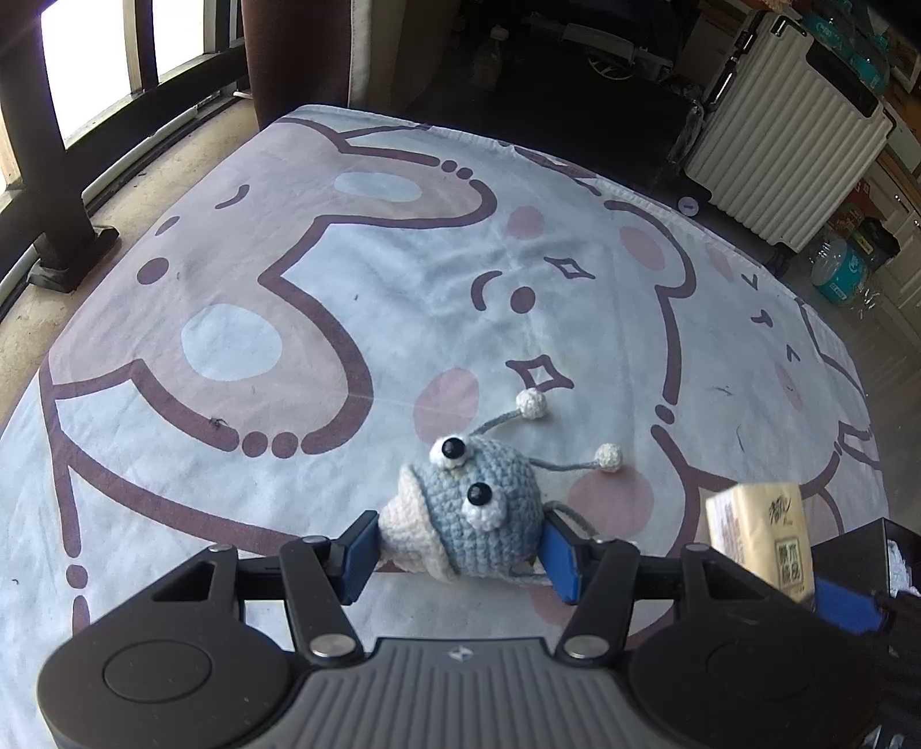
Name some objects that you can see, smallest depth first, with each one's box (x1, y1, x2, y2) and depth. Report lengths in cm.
- beige box: [706, 483, 815, 602], 14.2 cm
- clear plastic bottle: [471, 25, 508, 92], 55.2 cm

